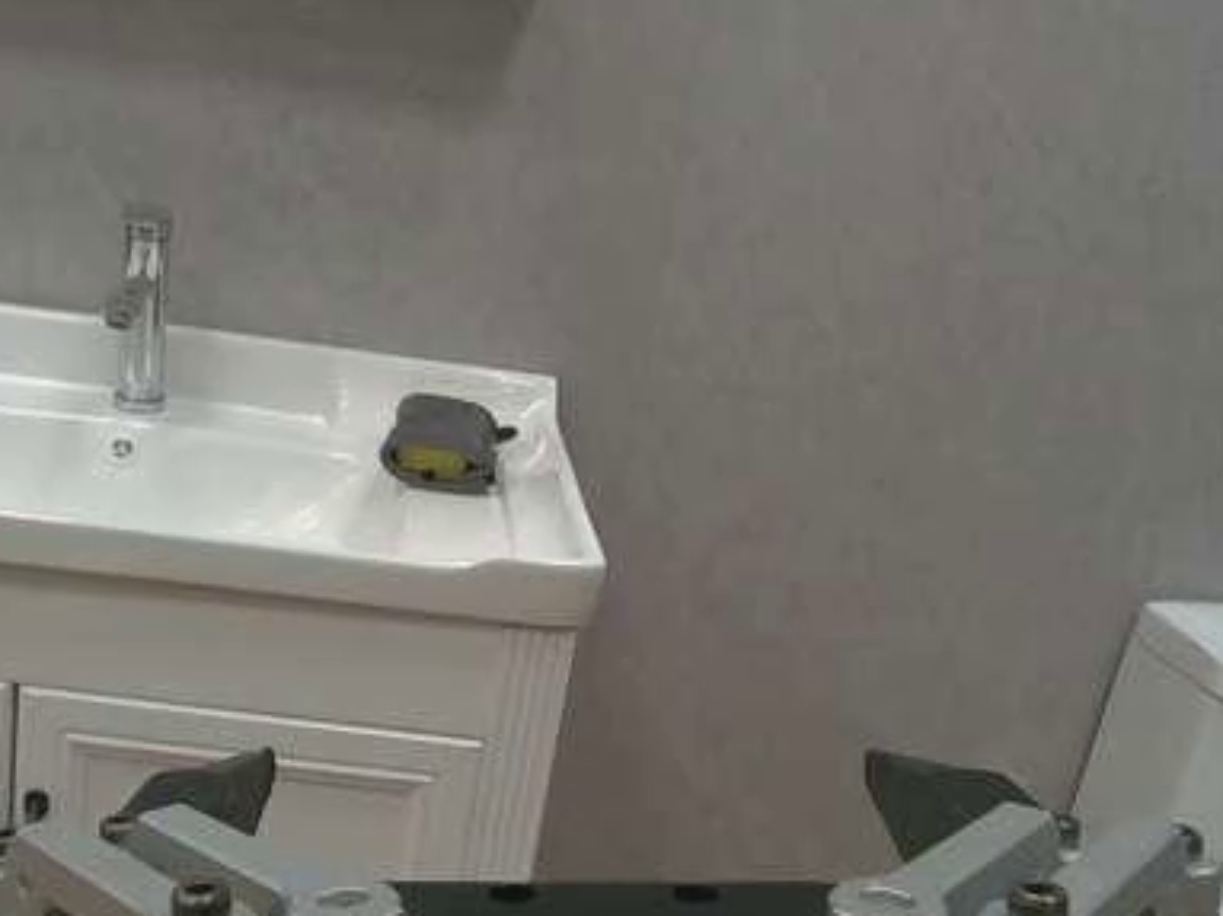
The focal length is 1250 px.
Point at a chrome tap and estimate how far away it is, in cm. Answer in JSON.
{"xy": [132, 311], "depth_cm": 115.2}
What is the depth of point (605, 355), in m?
1.30
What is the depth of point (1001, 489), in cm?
135.5
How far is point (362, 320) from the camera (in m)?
1.27
